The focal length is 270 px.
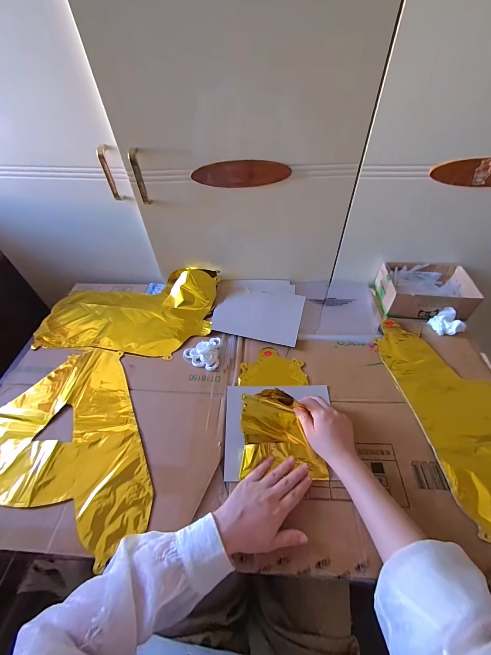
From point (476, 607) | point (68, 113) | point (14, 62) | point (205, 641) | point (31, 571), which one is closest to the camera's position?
point (476, 607)

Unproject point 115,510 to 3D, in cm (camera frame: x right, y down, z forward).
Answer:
(-19.4, 27.3, 40.7)

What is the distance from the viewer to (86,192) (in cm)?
107.7

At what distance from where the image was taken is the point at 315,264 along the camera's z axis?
0.716m

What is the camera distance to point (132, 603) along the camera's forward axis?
0.299 metres

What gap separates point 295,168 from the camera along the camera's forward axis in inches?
24.58

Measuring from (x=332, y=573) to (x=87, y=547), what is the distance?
33.8cm

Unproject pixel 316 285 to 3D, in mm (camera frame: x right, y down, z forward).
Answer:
(194, -115, 748)

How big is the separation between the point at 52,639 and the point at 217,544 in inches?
6.70

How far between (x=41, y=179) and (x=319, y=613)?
1352mm

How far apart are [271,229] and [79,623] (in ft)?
2.390

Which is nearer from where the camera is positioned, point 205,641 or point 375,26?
point 205,641

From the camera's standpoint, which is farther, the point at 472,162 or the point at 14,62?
the point at 14,62

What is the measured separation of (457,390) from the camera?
518mm

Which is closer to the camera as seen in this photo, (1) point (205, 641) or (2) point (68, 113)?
(1) point (205, 641)

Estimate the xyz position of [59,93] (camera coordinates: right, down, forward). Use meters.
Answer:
(-0.684, -0.864, 1.006)

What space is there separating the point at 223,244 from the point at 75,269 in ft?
2.324

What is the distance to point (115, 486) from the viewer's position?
429 millimetres

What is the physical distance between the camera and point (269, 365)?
56.5 cm

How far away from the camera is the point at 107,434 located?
1.587ft

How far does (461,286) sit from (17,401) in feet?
3.249

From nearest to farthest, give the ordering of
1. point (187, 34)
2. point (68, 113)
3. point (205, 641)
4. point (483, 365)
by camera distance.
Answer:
1. point (205, 641)
2. point (187, 34)
3. point (483, 365)
4. point (68, 113)

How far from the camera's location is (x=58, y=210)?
100.0 cm
